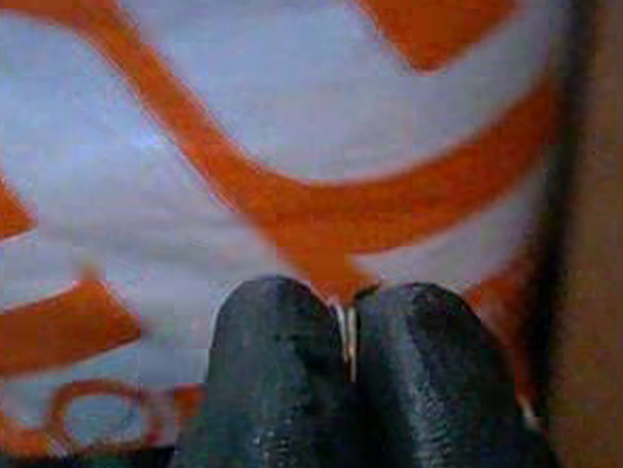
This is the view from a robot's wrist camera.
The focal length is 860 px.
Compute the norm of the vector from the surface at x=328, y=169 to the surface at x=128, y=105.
Approx. 7.9 cm

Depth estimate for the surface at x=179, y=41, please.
Approx. 30.3 cm

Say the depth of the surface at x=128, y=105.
Approx. 31.9 cm

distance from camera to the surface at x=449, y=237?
Approx. 34.6 cm

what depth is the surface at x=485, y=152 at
Approx. 32.9 cm

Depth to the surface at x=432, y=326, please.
Approx. 8.0 cm

